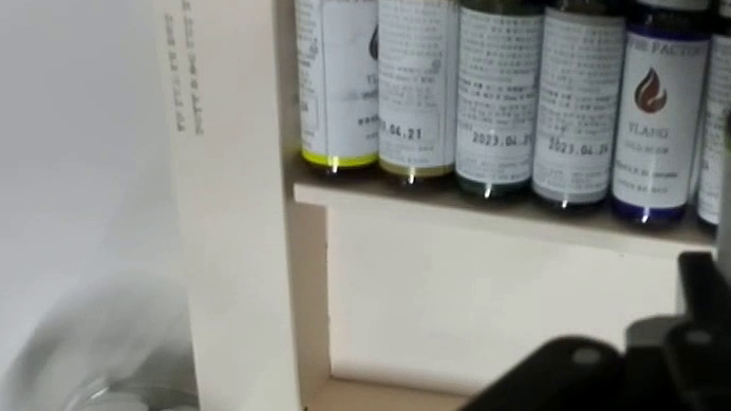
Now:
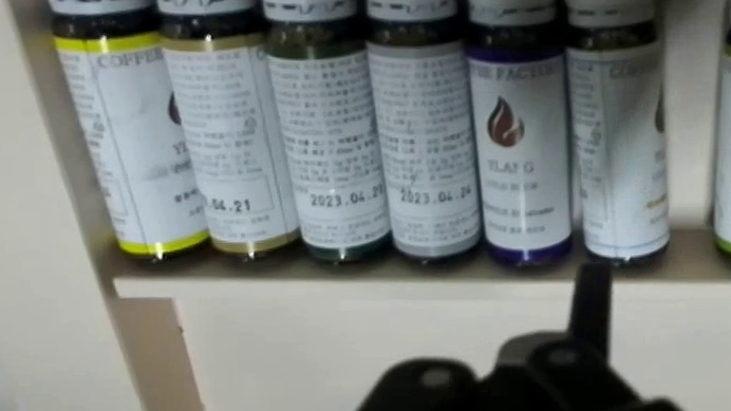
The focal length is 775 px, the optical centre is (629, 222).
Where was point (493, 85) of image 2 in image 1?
[647, 57]
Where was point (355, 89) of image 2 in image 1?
[529, 46]
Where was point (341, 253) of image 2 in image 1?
[488, 188]
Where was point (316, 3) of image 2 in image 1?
out of view
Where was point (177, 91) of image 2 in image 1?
[383, 28]
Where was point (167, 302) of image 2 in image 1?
[323, 213]
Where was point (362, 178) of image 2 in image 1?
[519, 124]
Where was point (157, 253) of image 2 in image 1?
[333, 166]
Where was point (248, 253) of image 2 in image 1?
[409, 176]
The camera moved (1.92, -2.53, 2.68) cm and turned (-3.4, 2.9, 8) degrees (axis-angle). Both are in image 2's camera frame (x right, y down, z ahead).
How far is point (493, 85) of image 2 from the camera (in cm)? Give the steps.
Match in image 1: (647, 57)
Lens distortion: small
With the camera's turn undone = (647, 57) rotated by (3.4, -2.9, -8) degrees = (581, 10)
Shift in x = 581 − 493 = 88 px
Pixels from centre = 581 − 629 = -48 px
Depth = (focal length × move right − pixels from centre × move ahead) ÷ shift = (775 × 1.92 − (-48) × 2.68) ÷ 88 = (1488 − (-128.64)) ÷ 88 = 1616.64 ÷ 88 = 18.4 cm
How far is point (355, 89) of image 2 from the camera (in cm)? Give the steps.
Match in image 1: (529, 46)
Lens distortion: small
With the camera's turn undone = (529, 46) rotated by (3.4, -2.9, -8) degrees = (460, 14)
Shift in x = 460 − 355 = 105 px
Pixels from centre = 460 − 629 = -169 px
Depth = (focal length × move right − pixels from centre × move ahead) ÷ shift = (775 × 1.92 − (-169) × 2.68) ÷ 105 = (1488 − (-452.92)) ÷ 105 = 1940.92 ÷ 105 = 18.5 cm
